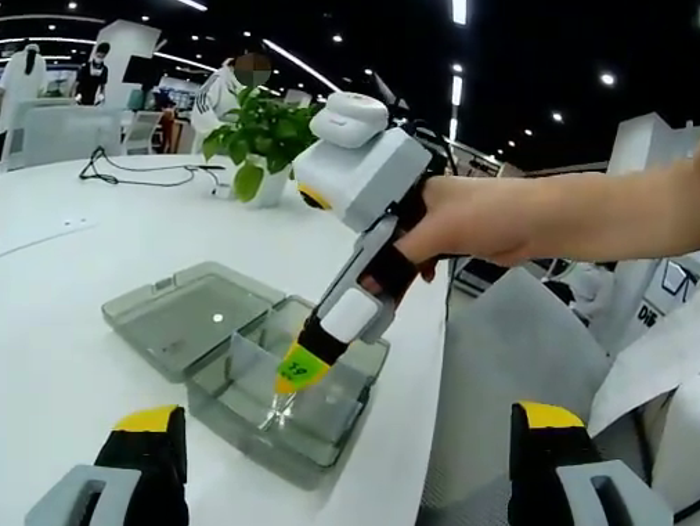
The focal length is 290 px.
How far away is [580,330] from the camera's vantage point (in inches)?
9.24

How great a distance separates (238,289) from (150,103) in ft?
12.802

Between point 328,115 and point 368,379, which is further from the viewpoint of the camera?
point 368,379

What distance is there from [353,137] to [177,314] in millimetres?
217

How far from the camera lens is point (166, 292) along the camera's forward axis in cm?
25.5

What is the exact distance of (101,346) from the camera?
0.182m

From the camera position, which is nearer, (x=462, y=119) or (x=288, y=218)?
(x=288, y=218)

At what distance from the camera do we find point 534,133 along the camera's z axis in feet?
13.108

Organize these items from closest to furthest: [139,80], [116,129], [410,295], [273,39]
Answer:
[410,295] → [116,129] → [139,80] → [273,39]

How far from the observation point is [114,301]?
7.87 inches

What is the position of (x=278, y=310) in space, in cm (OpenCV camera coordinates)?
(-7.0, 4.7, 27.9)

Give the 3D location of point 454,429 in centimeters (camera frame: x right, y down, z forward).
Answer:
(10.9, 16.9, 25.0)

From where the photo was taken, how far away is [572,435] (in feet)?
0.202

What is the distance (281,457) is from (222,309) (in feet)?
0.545

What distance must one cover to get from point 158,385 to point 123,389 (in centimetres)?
3.2

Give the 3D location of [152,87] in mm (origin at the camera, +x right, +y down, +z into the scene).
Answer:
(-2478, -2289, 2576)

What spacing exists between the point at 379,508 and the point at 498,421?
0.458 feet

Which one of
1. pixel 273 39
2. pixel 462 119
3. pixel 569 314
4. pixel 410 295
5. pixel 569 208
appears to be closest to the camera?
pixel 569 208

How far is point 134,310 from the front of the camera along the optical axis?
21.1cm

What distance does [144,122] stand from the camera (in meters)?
2.048

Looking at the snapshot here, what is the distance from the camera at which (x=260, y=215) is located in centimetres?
65.1

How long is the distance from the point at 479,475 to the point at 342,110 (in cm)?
28.5

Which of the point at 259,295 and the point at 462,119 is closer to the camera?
the point at 259,295
